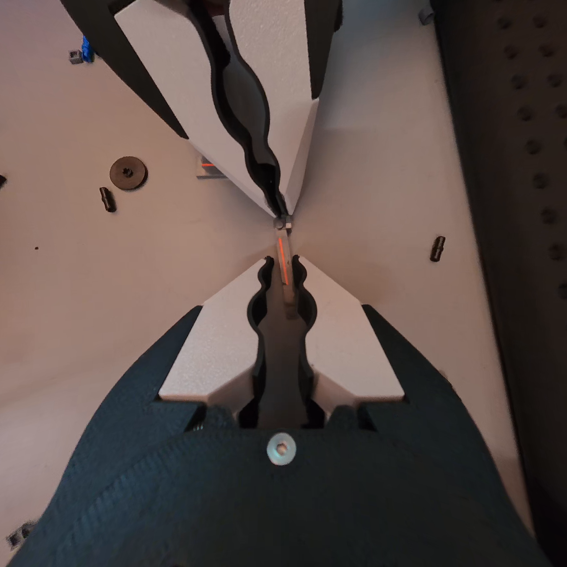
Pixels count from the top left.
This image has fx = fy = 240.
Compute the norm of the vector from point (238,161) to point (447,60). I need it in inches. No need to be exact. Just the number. 7
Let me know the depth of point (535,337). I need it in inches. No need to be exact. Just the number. 5
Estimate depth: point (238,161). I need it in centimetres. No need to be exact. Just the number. 12
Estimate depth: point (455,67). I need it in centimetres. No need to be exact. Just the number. 16
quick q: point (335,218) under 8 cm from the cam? No.
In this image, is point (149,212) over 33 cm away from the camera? No.
